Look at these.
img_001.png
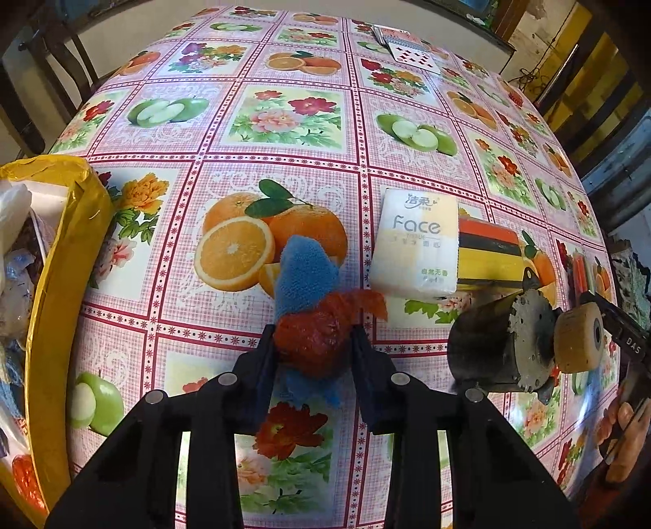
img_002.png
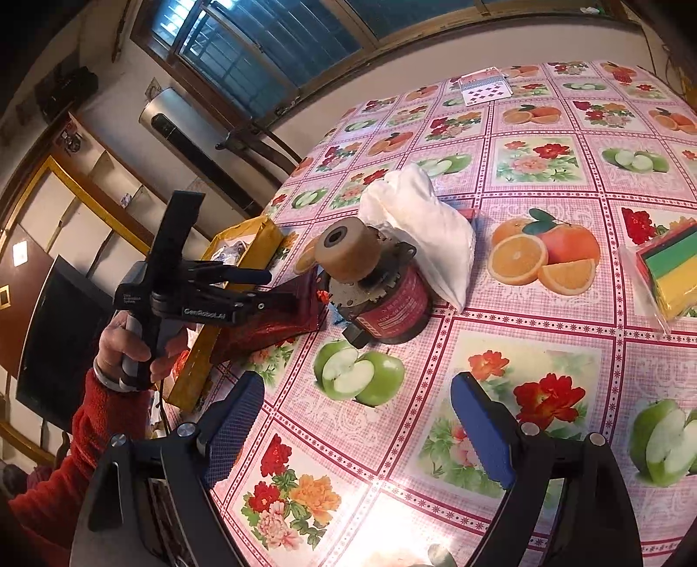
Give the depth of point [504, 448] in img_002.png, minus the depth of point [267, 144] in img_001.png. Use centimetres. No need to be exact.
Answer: -11 cm
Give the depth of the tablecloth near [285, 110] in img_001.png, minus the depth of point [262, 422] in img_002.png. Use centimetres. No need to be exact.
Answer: -3 cm
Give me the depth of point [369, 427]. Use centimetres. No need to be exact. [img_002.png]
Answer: roughly 17 cm
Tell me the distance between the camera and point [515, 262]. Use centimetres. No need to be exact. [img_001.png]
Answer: roughly 14 cm
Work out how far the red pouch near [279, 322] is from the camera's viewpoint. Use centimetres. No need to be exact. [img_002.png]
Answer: roughly 26 cm
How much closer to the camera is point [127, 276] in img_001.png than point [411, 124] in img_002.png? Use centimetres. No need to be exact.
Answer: 28 cm
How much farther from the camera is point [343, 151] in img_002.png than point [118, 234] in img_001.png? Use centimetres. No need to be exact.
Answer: 35 cm
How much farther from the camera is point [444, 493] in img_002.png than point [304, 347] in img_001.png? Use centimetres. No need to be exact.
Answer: 2 cm
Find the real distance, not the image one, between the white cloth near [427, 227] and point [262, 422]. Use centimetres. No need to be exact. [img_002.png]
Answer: roughly 22 cm
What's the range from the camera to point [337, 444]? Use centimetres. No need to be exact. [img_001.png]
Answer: roughly 11 cm
